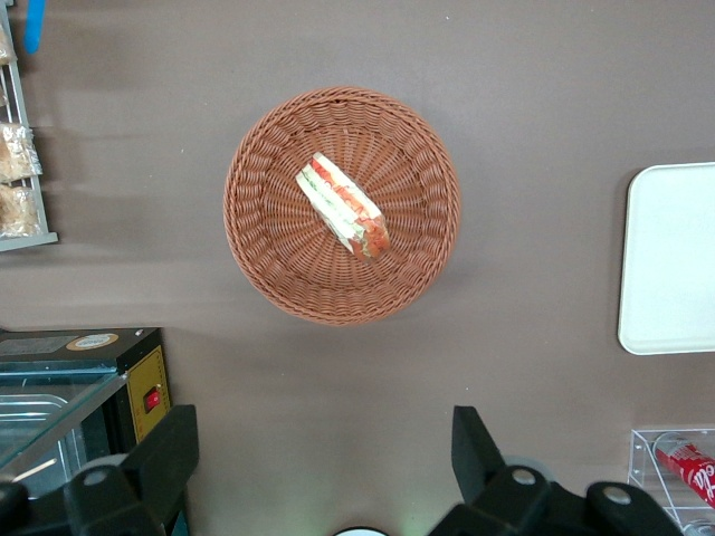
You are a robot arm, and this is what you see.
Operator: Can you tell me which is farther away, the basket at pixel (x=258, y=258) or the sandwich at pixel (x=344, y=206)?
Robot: the basket
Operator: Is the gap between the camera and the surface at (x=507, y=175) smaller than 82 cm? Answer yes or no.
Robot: yes
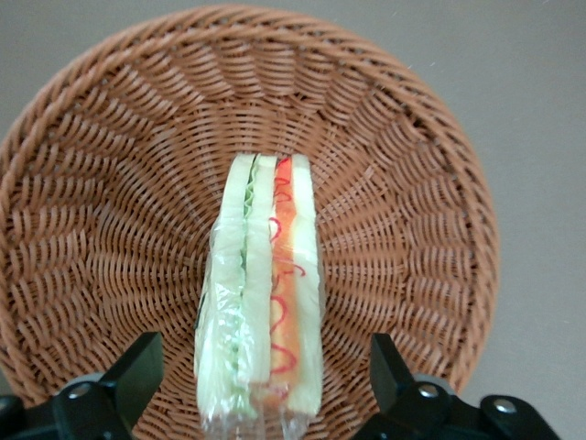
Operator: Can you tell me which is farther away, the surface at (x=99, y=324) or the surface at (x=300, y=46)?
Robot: the surface at (x=99, y=324)
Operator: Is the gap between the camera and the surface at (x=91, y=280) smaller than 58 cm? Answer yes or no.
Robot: yes
